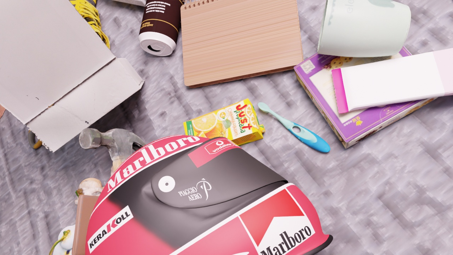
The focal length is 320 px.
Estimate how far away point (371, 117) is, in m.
0.46
